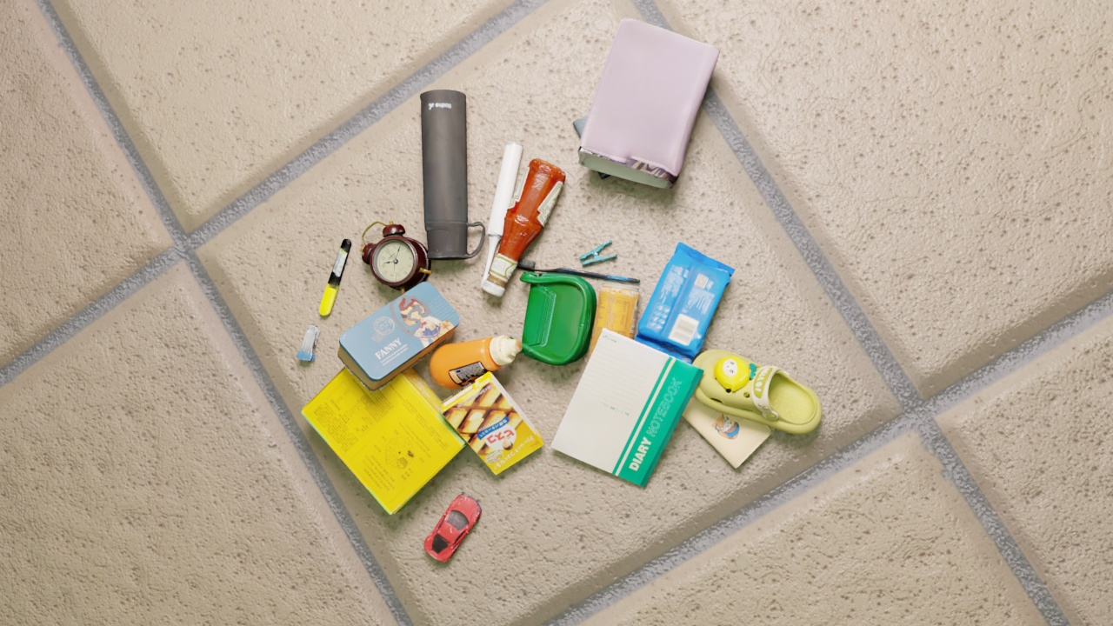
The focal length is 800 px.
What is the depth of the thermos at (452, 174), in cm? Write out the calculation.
Edges: (438, 89), (459, 259)
Real size parallel to the image plane ≈ 25.3 cm
Apparent size = √((459 - 438)² + (259 - 89)²) = 171 px
Distance = focal length · real size / apparent size = 800 · 25.3 / 171 = 118.4 cm
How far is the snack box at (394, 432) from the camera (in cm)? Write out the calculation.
Edges: (339, 372), (433, 478)
Real size parallel to the image plane ≈ 21.0 cm
Apparent size = √((433 - 339)² + (478 - 372)²) = 142 px
Distance = focal length · real size / apparent size = 800 · 21.0 / 142 = 118.3 cm
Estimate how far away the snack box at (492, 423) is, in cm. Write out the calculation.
Edges: (463, 388), (520, 460)
Real size parallel to the image plane ≈ 13.3 cm
Apparent size = √((520 - 463)² + (460 - 388)²) = 92 px
Distance = focal length · real size / apparent size = 800 · 13.3 / 92 = 115.7 cm
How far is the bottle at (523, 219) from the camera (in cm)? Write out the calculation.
Edges: (551, 164), (491, 294)
Real size parallel to the image plane ≈ 20.9 cm
Apparent size = √((551 - 491)² + (294 - 164)²) = 143 px
Distance = focal length · real size / apparent size = 800 · 20.9 / 143 = 116.9 cm
